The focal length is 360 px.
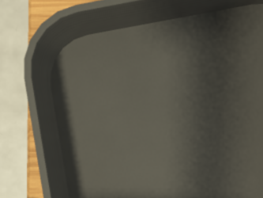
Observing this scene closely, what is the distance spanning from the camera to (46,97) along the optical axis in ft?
0.515

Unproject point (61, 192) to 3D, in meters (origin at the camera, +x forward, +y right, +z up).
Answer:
(0.153, -0.030, -0.040)

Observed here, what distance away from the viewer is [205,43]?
175mm

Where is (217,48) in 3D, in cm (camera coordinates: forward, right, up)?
(17.5, 4.0, 2.4)

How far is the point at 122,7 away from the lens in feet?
0.471

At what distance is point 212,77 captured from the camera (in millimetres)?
174

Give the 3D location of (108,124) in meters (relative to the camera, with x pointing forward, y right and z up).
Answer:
(0.171, -0.011, -0.012)

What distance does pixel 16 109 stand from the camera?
100.7 cm

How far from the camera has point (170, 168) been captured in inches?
6.71

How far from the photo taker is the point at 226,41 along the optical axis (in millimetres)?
175

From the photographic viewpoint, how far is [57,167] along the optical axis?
0.511 feet

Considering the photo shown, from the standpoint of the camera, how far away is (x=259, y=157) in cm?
17.1
